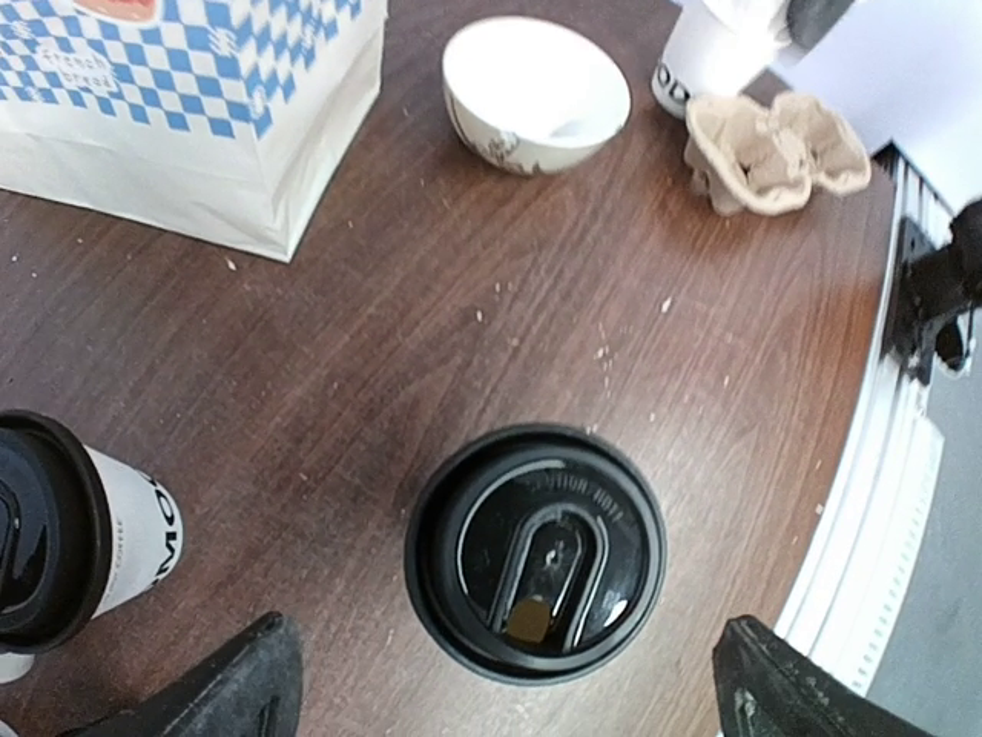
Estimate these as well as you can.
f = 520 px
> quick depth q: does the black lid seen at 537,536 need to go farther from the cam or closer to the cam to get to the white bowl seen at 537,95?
farther
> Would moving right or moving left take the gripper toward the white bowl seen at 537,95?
right
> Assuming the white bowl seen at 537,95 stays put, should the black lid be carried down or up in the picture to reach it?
up
